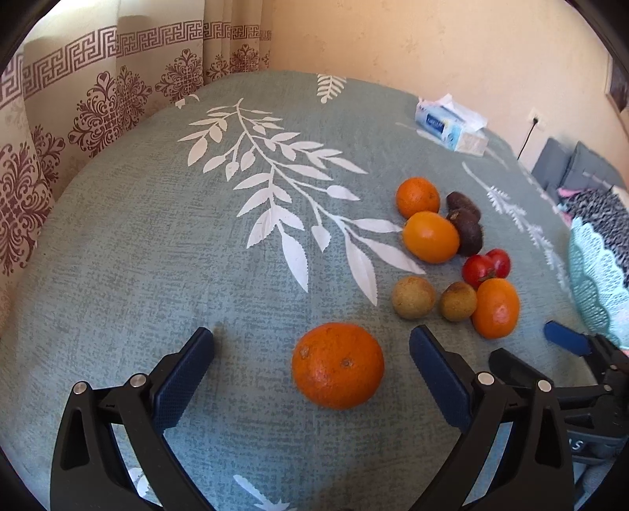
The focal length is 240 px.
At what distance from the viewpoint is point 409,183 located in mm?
179

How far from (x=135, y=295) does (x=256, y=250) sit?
0.274ft

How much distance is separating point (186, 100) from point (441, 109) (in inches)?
17.80

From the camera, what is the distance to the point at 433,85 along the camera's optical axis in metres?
0.823

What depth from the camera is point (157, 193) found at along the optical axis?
16.9 cm

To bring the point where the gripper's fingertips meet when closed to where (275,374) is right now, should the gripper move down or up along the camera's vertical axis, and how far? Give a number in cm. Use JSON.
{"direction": "down", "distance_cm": 2.0}

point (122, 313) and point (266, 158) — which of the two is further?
point (266, 158)

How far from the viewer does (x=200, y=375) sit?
0.090 meters

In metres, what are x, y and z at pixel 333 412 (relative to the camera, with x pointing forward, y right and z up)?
(0.098, 0.010, -0.072)

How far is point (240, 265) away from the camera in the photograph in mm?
143

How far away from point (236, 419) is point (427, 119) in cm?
48.7

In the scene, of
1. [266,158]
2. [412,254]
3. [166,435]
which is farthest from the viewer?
[266,158]

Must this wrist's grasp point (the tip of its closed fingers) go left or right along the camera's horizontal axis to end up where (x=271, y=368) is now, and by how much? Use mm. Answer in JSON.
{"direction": "left", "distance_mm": 19}

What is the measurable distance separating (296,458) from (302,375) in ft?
0.143

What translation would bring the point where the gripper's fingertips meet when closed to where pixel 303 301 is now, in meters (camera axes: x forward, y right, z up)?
(0.003, -0.004, 0.011)

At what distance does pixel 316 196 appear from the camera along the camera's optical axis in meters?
0.194

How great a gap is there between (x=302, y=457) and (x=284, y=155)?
248 mm

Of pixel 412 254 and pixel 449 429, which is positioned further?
pixel 412 254

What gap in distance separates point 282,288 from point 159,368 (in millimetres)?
82

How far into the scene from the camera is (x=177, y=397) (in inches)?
2.67

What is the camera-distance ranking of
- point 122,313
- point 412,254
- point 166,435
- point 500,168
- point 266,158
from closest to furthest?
point 166,435 < point 122,313 < point 412,254 < point 266,158 < point 500,168

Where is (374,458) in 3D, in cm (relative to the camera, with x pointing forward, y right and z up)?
(8.3, 3.0, -9.4)

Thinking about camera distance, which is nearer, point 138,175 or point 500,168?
point 138,175

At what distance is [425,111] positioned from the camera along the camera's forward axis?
1.137ft

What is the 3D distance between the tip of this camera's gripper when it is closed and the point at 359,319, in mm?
27

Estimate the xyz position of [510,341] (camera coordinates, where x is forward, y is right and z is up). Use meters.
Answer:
(0.128, 0.150, -0.061)

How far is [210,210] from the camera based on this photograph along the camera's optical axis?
0.169 m
